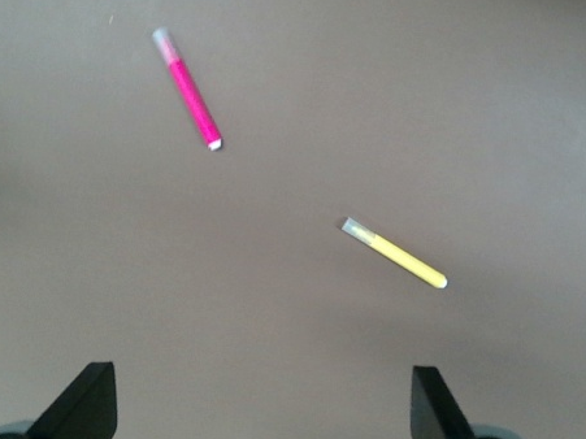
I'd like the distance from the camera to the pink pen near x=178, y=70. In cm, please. 52.1 cm.
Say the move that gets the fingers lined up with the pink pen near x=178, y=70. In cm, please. 11.4 cm left / 14.7 cm up.
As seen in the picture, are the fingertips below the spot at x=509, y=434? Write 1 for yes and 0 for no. 0.
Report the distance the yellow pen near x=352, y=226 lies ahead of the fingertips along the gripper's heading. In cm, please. 39.0 cm.
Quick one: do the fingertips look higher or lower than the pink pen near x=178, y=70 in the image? Lower.
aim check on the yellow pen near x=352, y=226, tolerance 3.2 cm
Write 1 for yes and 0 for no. 0
